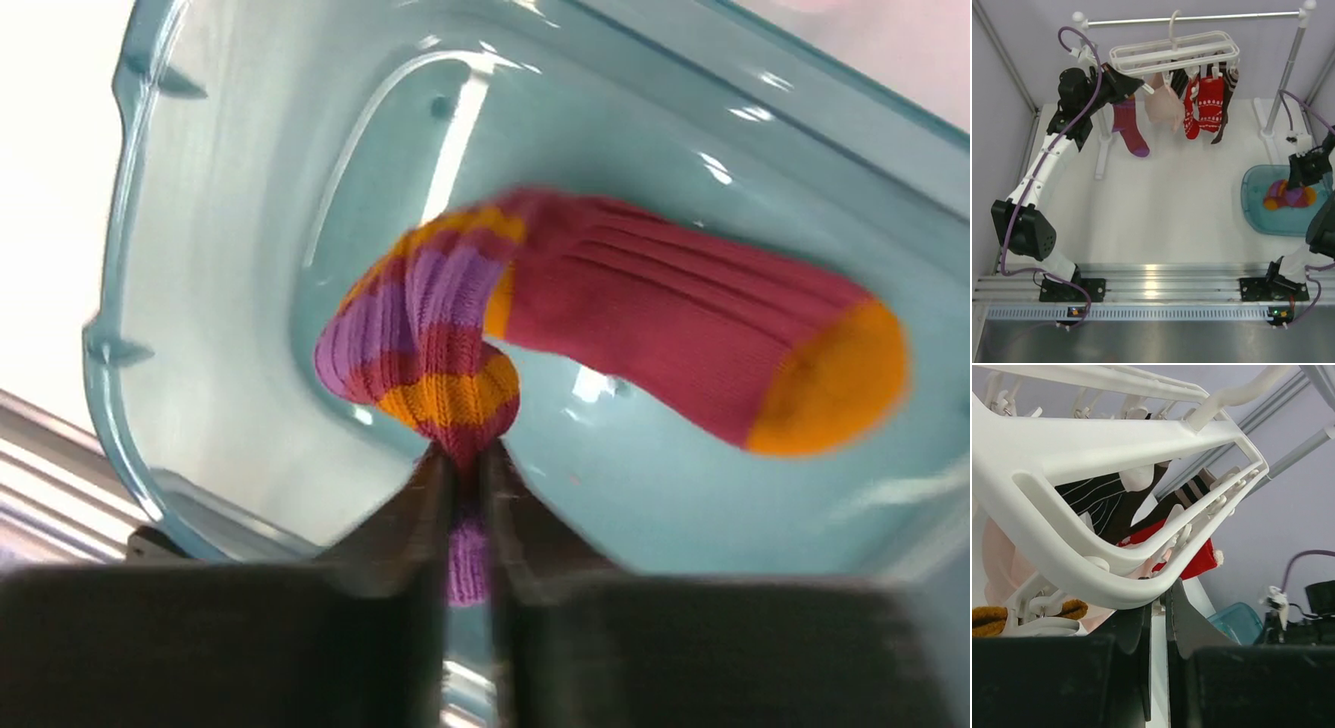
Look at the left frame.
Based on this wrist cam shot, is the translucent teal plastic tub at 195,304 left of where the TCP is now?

yes

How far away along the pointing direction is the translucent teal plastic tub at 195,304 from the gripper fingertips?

Estimated 0.127 m.

